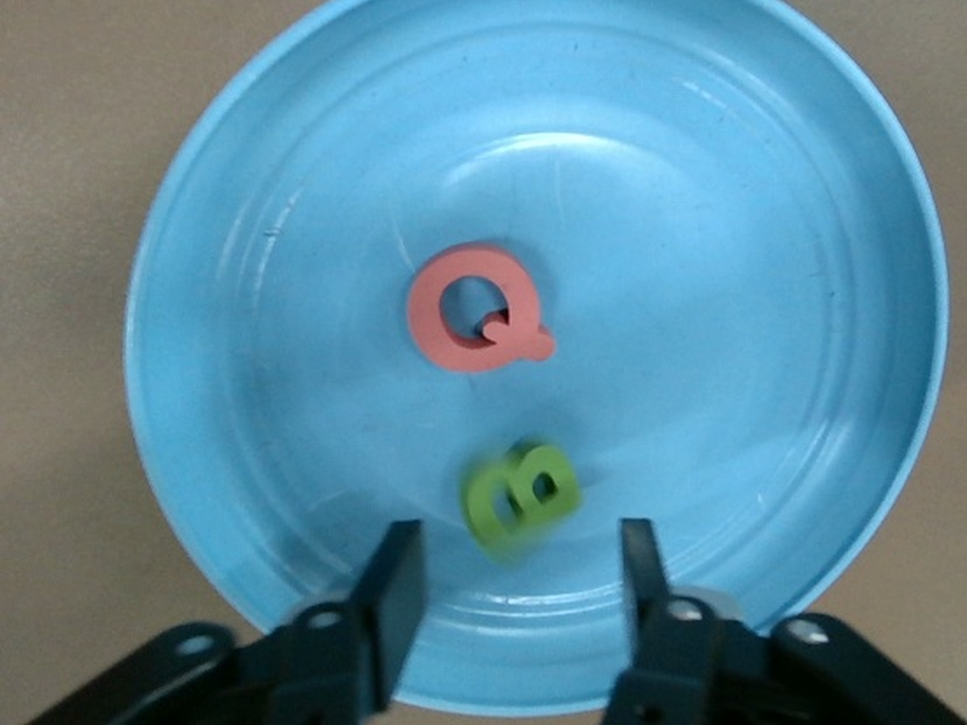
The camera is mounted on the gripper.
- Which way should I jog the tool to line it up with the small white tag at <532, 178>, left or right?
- no small white tag in this image
